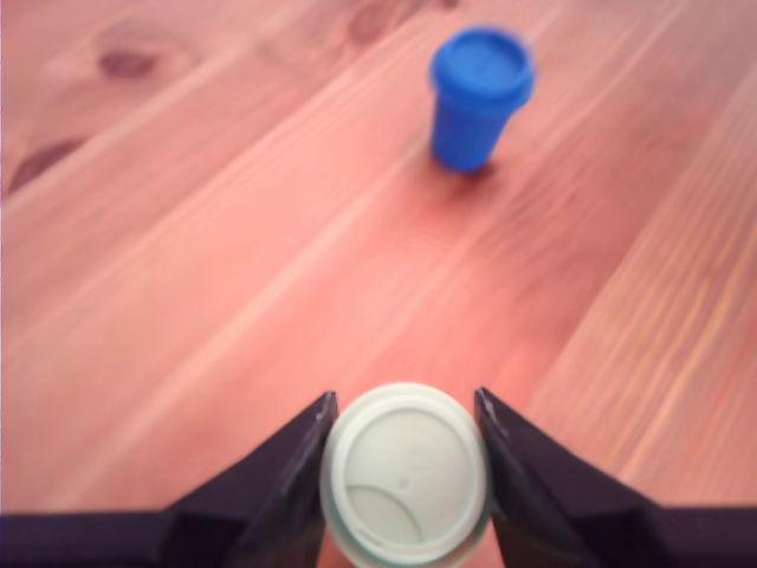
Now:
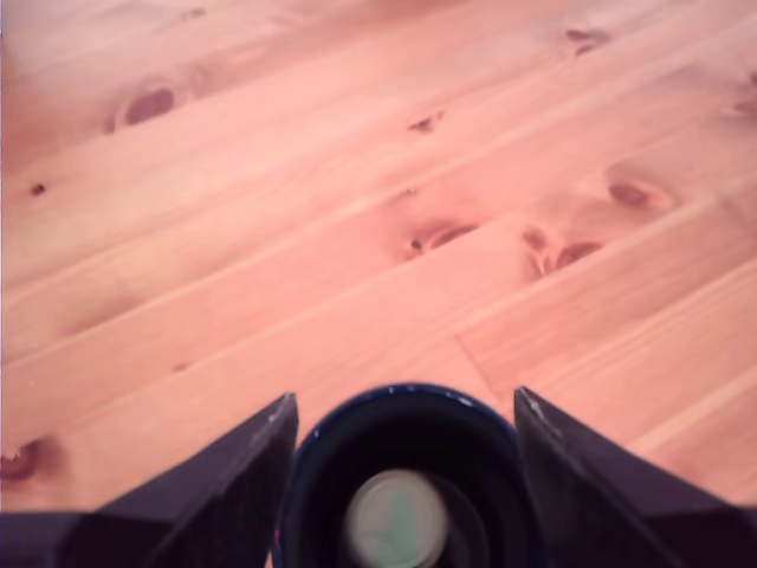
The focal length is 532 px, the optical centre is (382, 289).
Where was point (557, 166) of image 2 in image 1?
[23, 47]
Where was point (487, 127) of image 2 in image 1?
out of view
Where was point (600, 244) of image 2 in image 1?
[82, 139]
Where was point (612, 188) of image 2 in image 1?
[102, 61]
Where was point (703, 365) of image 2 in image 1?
[232, 270]
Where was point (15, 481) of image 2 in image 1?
out of view
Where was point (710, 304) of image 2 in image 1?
[242, 184]
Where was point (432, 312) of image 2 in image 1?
out of view
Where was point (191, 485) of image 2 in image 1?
on the gripper
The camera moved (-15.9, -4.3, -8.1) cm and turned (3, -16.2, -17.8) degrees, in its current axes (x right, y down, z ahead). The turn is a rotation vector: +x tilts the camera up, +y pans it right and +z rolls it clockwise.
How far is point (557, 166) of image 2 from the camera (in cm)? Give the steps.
In image 1: (23, 47)
Lens distortion: small
Without the rotation = (23, 47) rotated by (-3, 16.2, 17.8) degrees = (285, 41)
Shift in x = 285 - 557 = -272 px
Pixels from centre = 285 - 382 = -97 px
Depth = (focal length * move right - pixels from centre * move ahead) / shift = (532 * (-15.9) - (-97) * (-8.1)) / (-272) = (-8458.8 - 785.7) / (-272) = -9244.5 / (-272) = 34.0 cm
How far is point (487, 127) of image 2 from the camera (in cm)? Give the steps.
In image 1: out of view, so can't triangulate
Depth ~ 36.1 cm
